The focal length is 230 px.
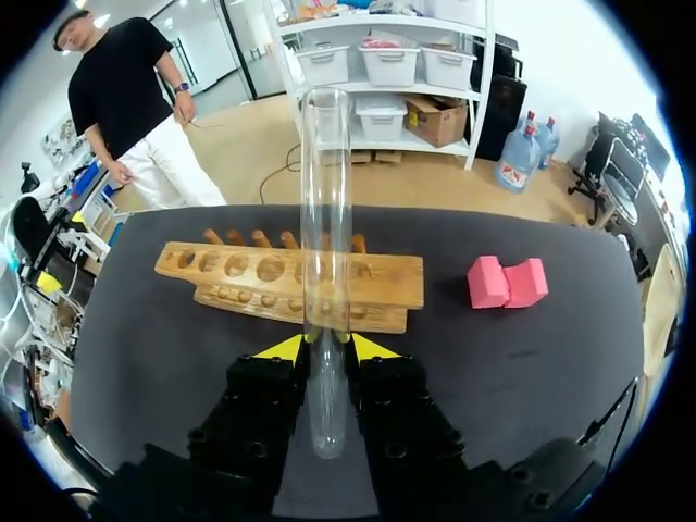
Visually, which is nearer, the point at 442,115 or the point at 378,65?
the point at 378,65

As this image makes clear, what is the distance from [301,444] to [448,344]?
16.9 centimetres

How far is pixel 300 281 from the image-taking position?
15.2 centimetres

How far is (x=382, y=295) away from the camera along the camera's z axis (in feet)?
0.45

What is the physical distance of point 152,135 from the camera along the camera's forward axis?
24.12 inches

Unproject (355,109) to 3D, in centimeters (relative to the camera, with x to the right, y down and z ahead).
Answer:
(13.3, -91.8, 125.6)

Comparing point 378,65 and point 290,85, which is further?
point 290,85

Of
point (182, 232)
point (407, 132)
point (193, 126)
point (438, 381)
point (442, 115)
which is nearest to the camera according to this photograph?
point (438, 381)

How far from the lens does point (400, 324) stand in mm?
194

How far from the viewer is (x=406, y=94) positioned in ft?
3.82

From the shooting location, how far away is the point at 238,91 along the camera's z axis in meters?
3.07

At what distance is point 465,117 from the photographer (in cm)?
112.9

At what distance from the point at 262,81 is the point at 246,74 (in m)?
0.28

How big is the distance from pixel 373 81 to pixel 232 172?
136.2 centimetres

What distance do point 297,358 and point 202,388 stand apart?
7.78 inches

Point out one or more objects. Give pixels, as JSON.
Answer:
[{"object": "glass tube", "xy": [327, 196]}]

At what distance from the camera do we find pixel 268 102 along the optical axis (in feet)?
8.39

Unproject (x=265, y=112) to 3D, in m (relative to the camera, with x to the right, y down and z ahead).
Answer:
(-0.838, -1.728, 2.354)
